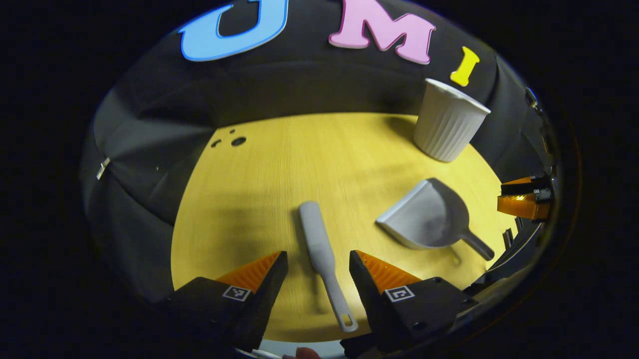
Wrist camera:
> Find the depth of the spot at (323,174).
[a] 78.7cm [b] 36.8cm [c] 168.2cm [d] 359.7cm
b
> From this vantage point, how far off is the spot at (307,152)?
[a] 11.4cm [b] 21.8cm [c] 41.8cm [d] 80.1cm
c
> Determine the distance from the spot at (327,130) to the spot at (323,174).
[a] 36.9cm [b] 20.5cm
b
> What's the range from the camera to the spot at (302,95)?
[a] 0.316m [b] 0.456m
b
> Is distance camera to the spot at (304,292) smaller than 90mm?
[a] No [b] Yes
a
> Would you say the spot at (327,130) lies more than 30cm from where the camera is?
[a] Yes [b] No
a
